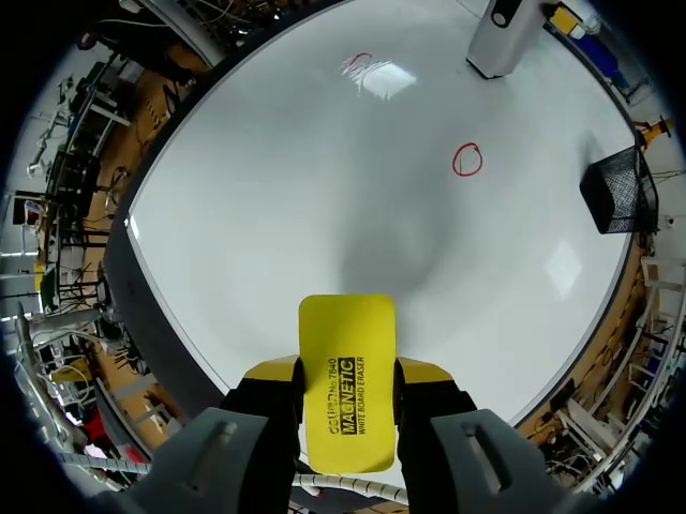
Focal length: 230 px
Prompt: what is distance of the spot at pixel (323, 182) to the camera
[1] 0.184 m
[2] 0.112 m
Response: [1] 0.184 m

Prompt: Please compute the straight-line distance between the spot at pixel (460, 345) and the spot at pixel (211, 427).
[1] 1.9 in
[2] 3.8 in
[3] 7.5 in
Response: [3] 7.5 in

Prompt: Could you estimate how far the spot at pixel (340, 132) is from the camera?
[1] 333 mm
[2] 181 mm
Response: [2] 181 mm

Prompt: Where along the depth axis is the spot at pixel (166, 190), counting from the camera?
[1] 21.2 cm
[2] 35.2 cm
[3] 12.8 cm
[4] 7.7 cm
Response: [1] 21.2 cm

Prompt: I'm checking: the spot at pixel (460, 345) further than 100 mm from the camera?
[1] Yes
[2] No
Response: [1] Yes

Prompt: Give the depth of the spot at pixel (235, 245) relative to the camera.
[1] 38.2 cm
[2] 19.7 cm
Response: [2] 19.7 cm

